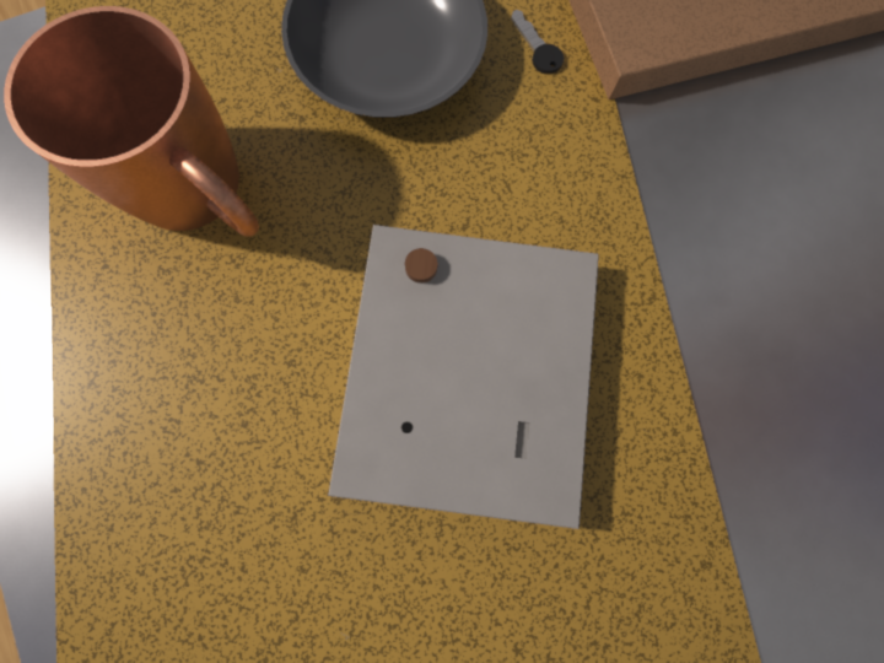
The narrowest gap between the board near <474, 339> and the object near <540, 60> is 12 centimetres.
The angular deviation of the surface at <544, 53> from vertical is 90°.
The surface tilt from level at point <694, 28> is 0°.
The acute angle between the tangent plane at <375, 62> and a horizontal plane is 0°.
